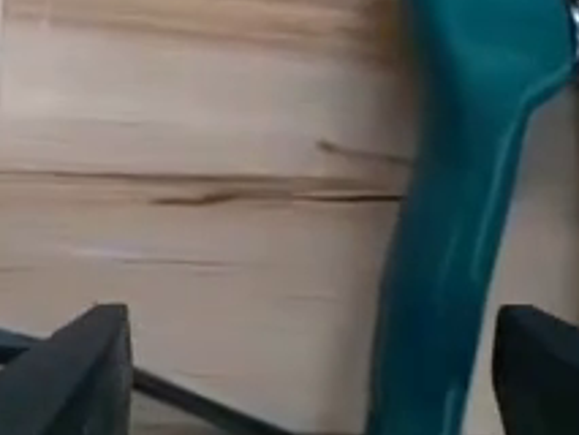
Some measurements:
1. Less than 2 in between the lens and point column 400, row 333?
no
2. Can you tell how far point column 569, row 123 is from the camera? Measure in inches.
About 5.1 in.
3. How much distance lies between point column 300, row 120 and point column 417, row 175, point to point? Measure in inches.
About 0.7 in.
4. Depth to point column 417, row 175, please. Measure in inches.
It's 4.6 in away.
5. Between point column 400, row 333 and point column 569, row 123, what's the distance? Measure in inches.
About 1.6 in.
